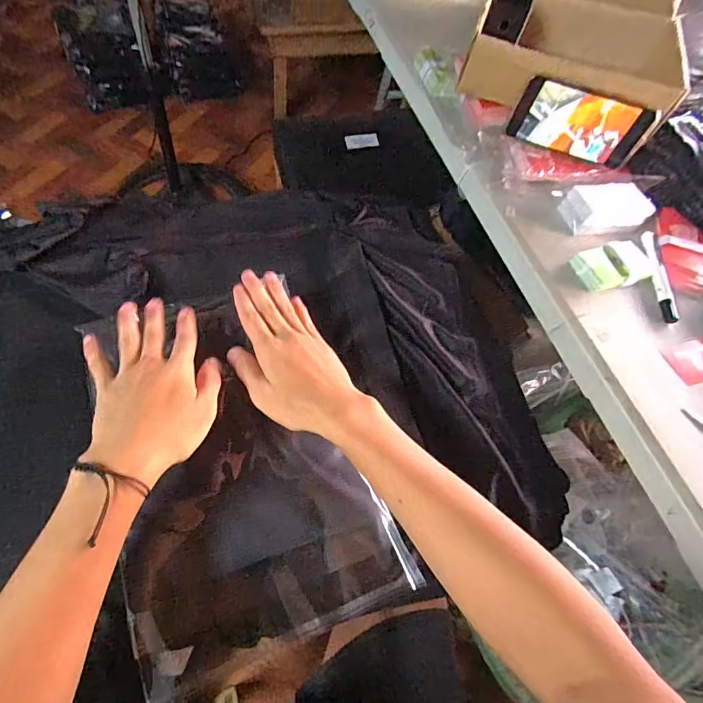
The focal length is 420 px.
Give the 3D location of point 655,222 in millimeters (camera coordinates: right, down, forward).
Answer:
(400, -170, 625)

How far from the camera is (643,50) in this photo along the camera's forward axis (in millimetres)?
707

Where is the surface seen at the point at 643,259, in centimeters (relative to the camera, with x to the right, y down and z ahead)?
(36.1, -11.2, 58.2)

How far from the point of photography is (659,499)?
0.450m

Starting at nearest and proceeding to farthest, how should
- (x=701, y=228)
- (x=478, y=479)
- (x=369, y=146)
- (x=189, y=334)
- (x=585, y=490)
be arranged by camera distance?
(x=189, y=334)
(x=478, y=479)
(x=701, y=228)
(x=585, y=490)
(x=369, y=146)

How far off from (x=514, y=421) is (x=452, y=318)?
0.460 ft

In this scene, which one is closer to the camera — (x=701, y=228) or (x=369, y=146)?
(x=701, y=228)

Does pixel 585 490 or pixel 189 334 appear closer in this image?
pixel 189 334

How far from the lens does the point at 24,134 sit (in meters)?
1.640

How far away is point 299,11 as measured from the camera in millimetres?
1540

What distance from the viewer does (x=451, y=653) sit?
19.15 inches

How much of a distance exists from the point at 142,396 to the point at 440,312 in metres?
0.366

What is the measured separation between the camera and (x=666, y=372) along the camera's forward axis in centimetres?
51.2

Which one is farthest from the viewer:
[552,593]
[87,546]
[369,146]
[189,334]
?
[369,146]

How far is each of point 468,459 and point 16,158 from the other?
1.867m

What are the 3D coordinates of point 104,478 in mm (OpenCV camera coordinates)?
(-169, 88, 263)

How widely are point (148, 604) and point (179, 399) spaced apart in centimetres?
16.5

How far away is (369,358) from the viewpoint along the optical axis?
49.9 centimetres

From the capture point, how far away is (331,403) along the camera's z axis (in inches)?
14.38

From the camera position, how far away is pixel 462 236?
989 mm

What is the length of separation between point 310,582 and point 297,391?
6.71 inches

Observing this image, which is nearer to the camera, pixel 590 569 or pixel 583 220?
pixel 583 220

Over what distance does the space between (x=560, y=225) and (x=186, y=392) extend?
53.9 cm
